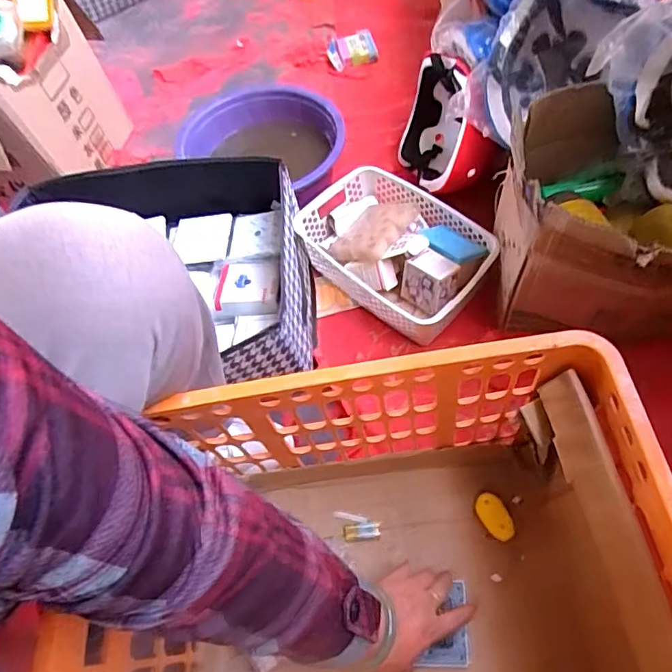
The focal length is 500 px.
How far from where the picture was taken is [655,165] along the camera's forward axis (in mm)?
571

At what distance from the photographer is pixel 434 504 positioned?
2.034ft

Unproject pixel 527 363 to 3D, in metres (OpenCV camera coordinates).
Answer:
(0.175, 0.025, 0.438)

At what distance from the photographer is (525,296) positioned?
62.6 centimetres

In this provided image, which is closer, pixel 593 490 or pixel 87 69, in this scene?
pixel 593 490

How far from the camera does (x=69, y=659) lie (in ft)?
1.212

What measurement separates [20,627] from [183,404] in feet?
1.448

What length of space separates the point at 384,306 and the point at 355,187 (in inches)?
9.84

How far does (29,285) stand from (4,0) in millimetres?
989

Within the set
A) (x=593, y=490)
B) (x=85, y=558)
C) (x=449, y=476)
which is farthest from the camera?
(x=449, y=476)

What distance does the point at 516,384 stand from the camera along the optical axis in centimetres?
48.7

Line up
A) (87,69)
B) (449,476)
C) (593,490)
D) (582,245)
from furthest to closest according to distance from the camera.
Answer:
1. (87,69)
2. (449,476)
3. (582,245)
4. (593,490)

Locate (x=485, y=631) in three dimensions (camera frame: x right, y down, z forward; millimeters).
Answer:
(172, 338, 545)

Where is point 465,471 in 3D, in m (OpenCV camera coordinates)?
(0.167, 0.173, 0.617)

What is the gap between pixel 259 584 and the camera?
32.3cm

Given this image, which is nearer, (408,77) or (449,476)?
(449,476)

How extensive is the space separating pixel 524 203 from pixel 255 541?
0.456 meters

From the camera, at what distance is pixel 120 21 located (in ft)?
5.007

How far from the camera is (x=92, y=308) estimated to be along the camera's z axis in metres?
0.330

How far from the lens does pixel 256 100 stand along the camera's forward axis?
100.5 cm

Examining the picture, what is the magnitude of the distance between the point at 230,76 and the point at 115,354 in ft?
3.600

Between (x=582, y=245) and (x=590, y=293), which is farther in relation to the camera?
(x=590, y=293)

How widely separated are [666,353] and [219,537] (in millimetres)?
620
